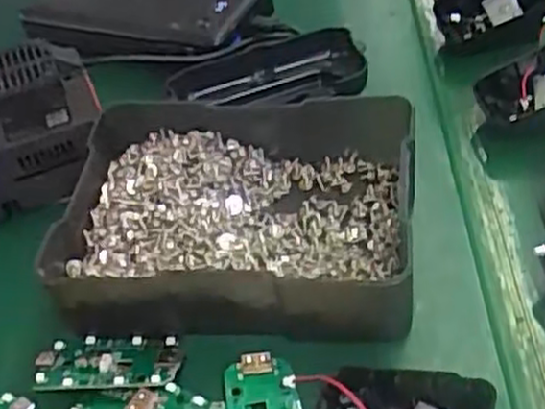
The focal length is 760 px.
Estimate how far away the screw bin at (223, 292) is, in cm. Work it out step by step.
Edges: (36, 255), (411, 255)
Real size: about 17.8 cm
Size in pixels = 411 - 36 = 375 px
Distance = focal length * real size / size in pixels = 760 * 17.8 / 375 = 36.1 cm
